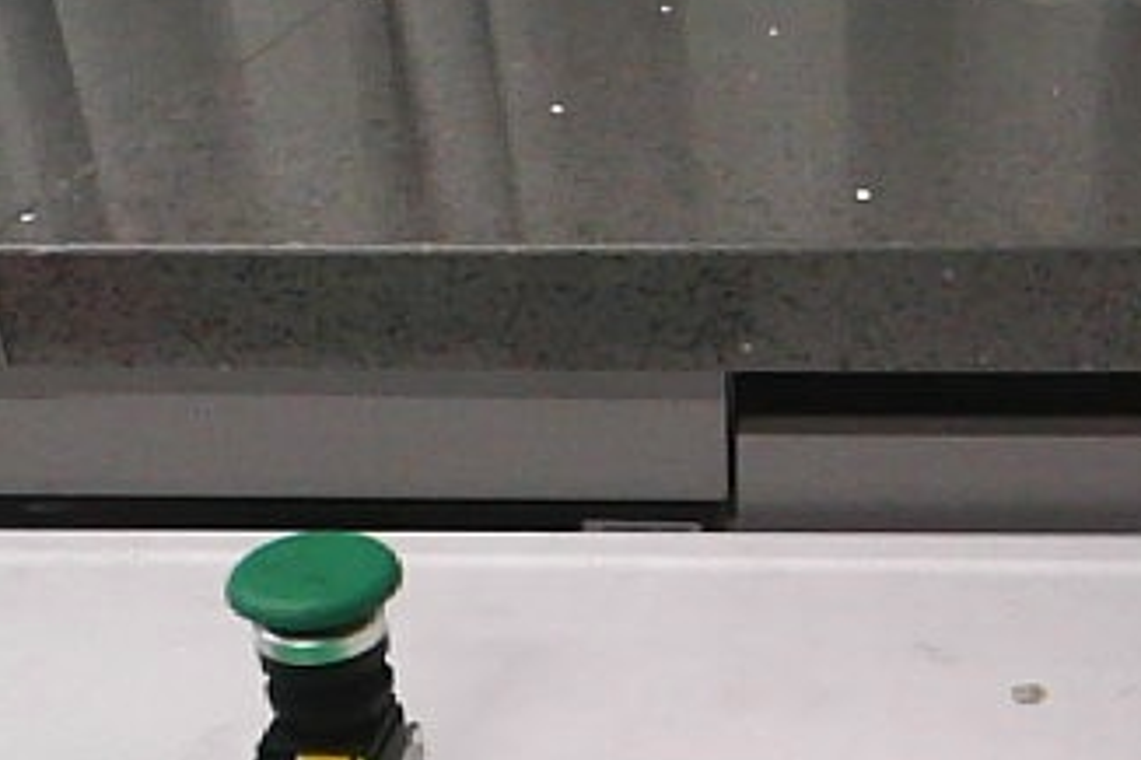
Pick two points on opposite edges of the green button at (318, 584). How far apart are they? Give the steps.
Real span ≈ 3.6 cm
Endpoints: (229, 584), (397, 584)
Apparent span = 397 − 229 = 168 px
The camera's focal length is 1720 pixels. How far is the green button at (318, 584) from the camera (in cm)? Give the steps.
Distance from the camera = focal length × real span / apparent span = 1720 × 3.6 / 168 = 36.9 cm
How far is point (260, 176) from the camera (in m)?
0.581
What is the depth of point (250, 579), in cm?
37.8
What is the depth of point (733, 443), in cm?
55.2
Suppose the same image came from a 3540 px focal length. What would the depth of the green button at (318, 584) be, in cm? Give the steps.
Distance from the camera = focal length × real span / apparent span = 3540 × 3.6 / 168 = 75.9 cm
